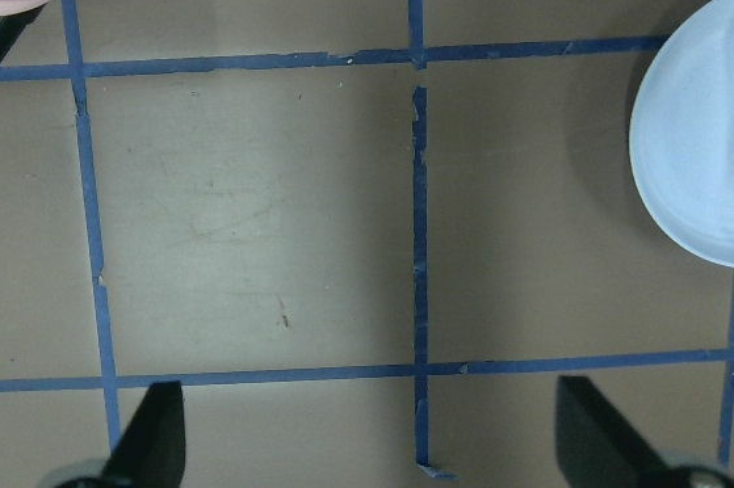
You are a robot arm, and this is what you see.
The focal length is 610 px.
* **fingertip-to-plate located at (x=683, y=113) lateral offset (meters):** right by 0.24
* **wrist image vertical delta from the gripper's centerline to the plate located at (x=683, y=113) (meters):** up by 0.07
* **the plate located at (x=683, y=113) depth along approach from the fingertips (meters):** 0.28
